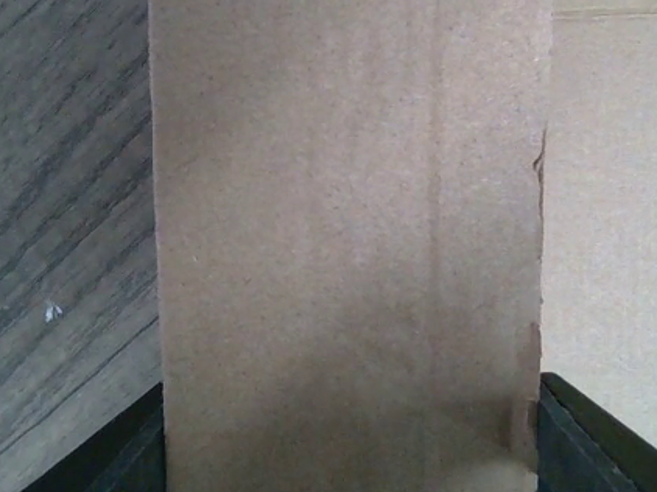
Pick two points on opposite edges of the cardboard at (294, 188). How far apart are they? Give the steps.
Real size ≈ 4.8 cm
Opposite edges: (156, 188), (539, 188)
Apparent size = 539 − 156 = 383 px
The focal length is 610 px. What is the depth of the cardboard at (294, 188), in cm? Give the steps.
Distance = focal length × real size / apparent size = 610 × 4.8 / 383 = 7.6 cm
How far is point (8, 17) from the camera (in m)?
0.173
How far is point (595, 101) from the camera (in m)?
0.174
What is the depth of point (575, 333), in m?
0.178
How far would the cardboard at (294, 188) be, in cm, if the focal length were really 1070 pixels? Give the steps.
Distance = focal length × real size / apparent size = 1070 × 4.8 / 383 = 13.4 cm
